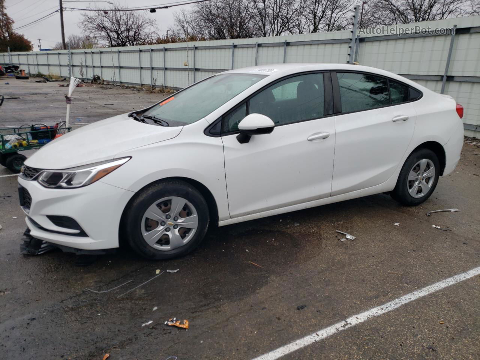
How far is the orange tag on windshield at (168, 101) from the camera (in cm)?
429.3
